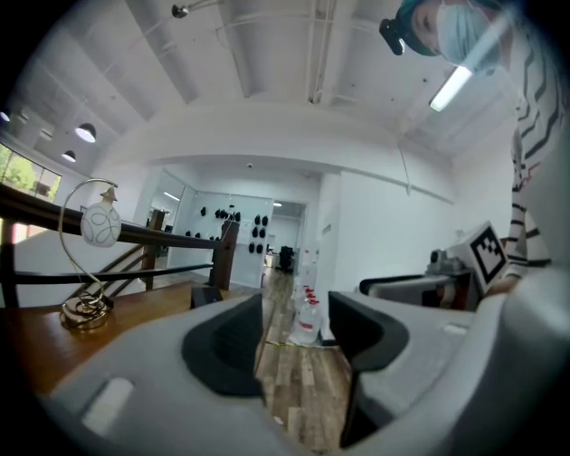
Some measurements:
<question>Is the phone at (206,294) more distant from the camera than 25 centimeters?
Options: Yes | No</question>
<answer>Yes</answer>
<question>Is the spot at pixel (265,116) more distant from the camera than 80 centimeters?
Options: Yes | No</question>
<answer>Yes</answer>
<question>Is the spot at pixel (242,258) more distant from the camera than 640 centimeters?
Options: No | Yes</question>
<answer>No</answer>
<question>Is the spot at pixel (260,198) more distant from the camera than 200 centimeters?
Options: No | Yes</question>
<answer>Yes</answer>
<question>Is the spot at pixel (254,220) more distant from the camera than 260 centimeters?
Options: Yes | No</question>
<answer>Yes</answer>
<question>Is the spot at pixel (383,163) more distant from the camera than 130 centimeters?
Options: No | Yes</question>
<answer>Yes</answer>
